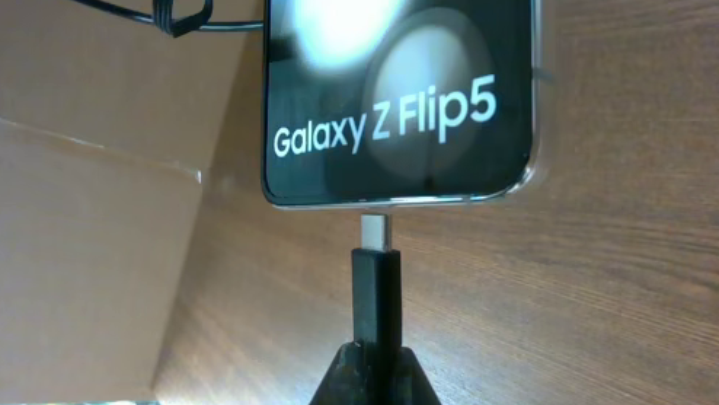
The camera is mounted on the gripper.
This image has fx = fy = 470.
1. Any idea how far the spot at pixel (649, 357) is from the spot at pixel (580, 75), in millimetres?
That's roughly 202 mm.
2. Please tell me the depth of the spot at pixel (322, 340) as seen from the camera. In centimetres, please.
Estimated at 50.4 cm.
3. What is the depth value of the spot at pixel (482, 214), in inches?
15.1 in from the camera.
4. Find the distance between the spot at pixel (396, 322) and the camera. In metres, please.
Roughly 0.093 m.
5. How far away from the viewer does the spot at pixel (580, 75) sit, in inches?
The camera is 13.6 in from the spot at pixel (580, 75).
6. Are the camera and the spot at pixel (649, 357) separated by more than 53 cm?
no
